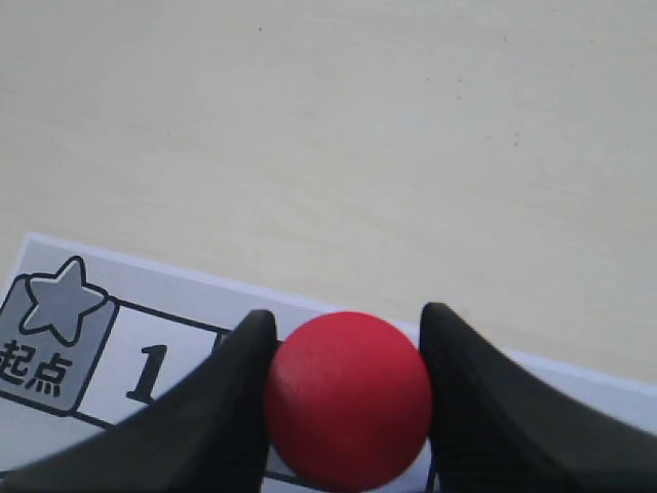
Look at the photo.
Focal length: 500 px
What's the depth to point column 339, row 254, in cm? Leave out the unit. 21.4
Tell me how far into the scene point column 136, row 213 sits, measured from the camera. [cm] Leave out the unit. 23.2
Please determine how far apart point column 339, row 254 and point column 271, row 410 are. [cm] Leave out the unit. 11.7
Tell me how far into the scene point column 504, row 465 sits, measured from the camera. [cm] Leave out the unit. 6.5
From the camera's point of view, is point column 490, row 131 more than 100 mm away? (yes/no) yes
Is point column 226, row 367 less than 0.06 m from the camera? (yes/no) no
